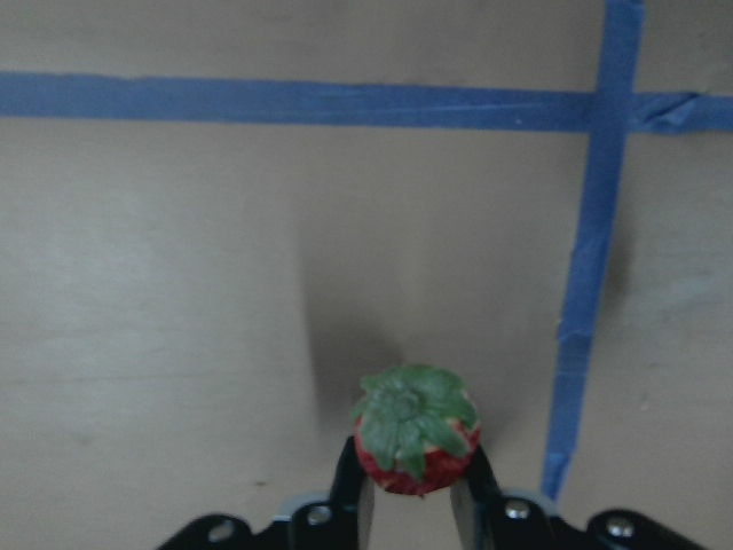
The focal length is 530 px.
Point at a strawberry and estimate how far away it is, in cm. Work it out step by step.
Position in the image: (416, 430)
Endpoints: (413, 364), (419, 495)
Size in pixels = √((419 − 413)² + (495 − 364)²) = 131 px
Actual size ≈ 3.2 cm
Distance from the camera = focal length × actual size ÷ size in pixels = 530 × 3.2 ÷ 131 = 12.9 cm
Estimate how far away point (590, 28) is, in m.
0.131
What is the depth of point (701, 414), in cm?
16.7
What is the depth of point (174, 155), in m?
0.131
